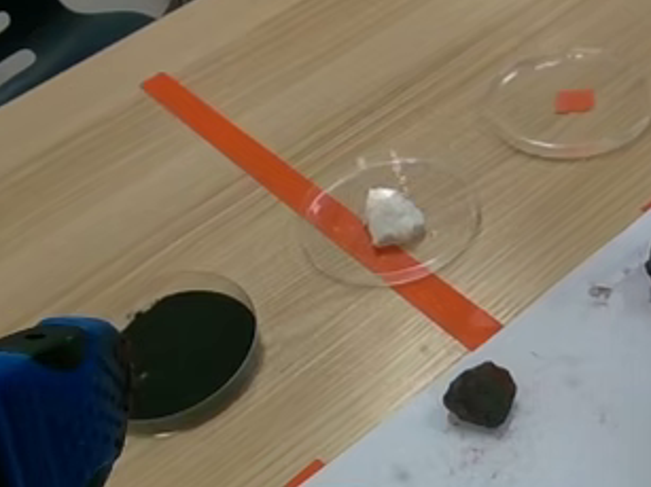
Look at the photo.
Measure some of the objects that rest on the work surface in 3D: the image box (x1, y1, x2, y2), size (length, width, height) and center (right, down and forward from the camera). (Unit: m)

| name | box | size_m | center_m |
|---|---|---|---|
| white object | [365, 186, 426, 248] | [0.030, 0.026, 0.016] | [0.035, -0.012, 0.418] |

